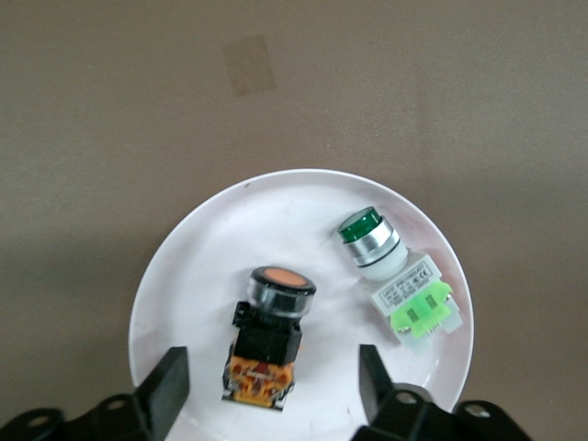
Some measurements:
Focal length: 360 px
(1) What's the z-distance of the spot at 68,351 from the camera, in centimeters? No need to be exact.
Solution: It's roughly 19 centimeters from the lens.
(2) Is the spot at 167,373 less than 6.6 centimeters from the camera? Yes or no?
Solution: No.
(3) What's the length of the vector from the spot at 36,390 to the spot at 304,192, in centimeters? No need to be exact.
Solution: I'd say 18 centimeters.
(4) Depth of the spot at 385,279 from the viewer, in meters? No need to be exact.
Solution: Looks like 0.18 meters.
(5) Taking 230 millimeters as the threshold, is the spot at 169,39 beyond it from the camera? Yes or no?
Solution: No.
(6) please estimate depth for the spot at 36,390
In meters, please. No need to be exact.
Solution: About 0.19 meters from the camera.
